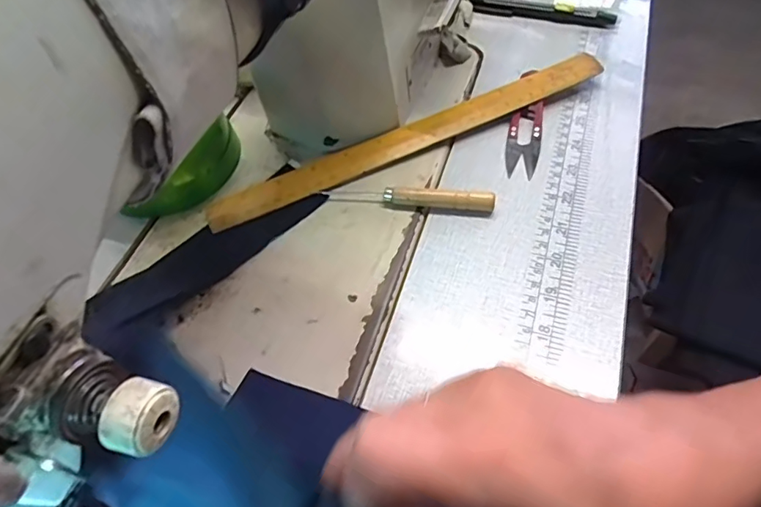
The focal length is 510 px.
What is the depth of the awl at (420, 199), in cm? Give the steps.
Edge pixels: (323, 193), (495, 203)
Real size ≈ 11.3 cm
Size in pixels = √((495 − 323)² + (203 − 193)²) = 172 px
Distance = focal length × real size / size in pixels = 510 × 11.3 / 172 = 33.5 cm
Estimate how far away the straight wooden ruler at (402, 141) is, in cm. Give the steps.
Edge pixels: (206, 221), (599, 61)
Real size ≈ 30.2 cm
Size in pixels = √((599 − 206)² + (221 − 61)²) = 424 px
Distance = focal length × real size / size in pixels = 510 × 30.2 / 424 = 36.3 cm
